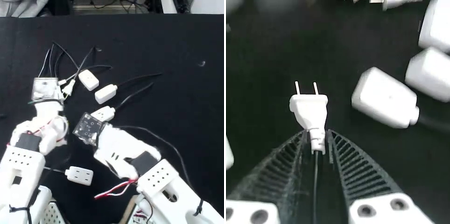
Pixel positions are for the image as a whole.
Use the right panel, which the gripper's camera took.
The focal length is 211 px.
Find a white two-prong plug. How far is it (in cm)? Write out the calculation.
Location: (308, 110)
Opposite edges: (295, 116), (326, 118)
Span in the image = √((326 - 295)² + (118 - 116)²) = 31 px
Actual span ≈ 2.0 cm
Depth = focal length · actual span / span in the image = 211 · 2.0 / 31 = 13.6 cm
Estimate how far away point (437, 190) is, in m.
0.19
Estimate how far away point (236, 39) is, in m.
0.17
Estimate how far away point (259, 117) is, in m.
0.16
